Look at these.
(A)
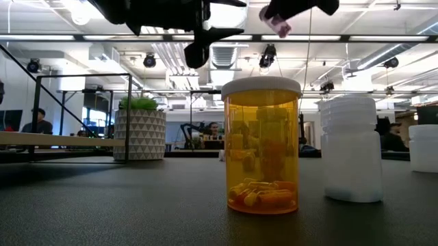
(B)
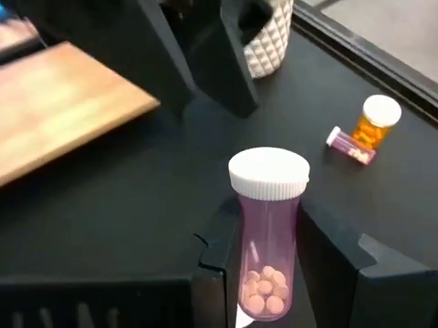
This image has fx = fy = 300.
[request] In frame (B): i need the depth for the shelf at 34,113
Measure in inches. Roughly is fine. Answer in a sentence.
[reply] It's 17 in away.
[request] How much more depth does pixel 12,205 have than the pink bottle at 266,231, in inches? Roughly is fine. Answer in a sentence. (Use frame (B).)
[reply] Pixel 12,205 is farther by 12 in.
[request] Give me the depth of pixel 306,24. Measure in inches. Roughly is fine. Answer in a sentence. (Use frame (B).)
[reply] That's 21 in.
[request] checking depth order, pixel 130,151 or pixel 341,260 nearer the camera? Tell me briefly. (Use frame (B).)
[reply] Should be pixel 341,260.
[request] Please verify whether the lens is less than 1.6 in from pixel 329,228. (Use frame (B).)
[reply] No
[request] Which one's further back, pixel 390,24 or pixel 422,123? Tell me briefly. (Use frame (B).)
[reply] Pixel 390,24, by depth.
